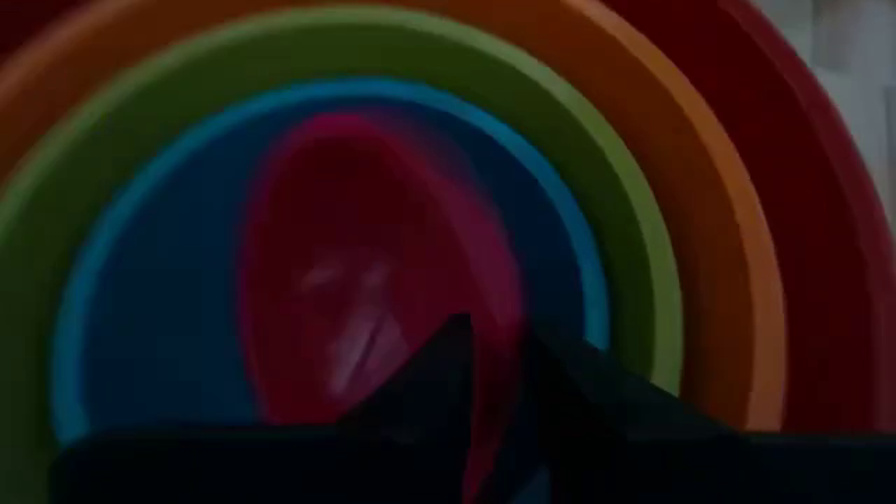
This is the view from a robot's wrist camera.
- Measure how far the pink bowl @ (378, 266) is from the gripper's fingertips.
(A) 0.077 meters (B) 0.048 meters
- (B)
